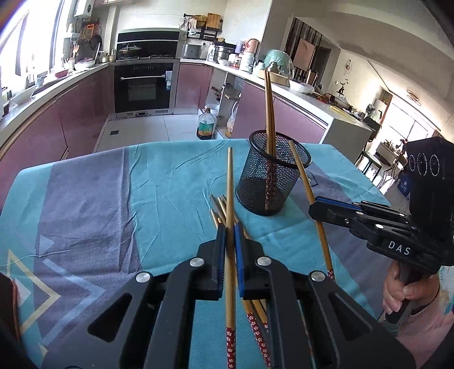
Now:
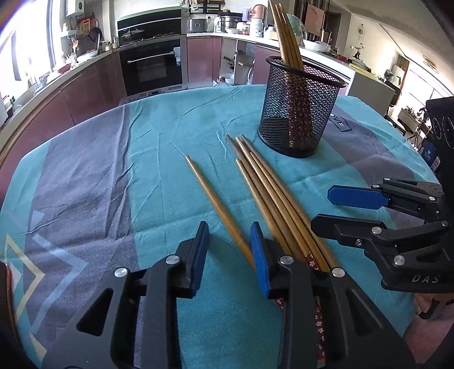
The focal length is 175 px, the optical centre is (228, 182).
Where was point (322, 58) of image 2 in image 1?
[304, 103]
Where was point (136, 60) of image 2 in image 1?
[129, 78]
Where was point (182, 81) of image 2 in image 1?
[169, 106]
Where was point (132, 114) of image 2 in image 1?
[131, 160]
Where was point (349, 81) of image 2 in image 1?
[327, 127]
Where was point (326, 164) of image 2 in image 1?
[287, 221]
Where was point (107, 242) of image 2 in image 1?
[121, 275]
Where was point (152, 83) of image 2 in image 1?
[140, 103]
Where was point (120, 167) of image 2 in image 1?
[125, 214]
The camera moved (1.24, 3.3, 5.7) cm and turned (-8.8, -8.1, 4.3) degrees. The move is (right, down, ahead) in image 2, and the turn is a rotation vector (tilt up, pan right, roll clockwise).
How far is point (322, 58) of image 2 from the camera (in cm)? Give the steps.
Same point in image 1: (304, 103)
Lens distortion: too large to triangulate
Depth by eye: about 54.9 cm
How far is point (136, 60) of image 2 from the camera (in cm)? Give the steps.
Same point in image 1: (129, 78)
Lens distortion: too large to triangulate
Depth by eye: about 144.5 cm
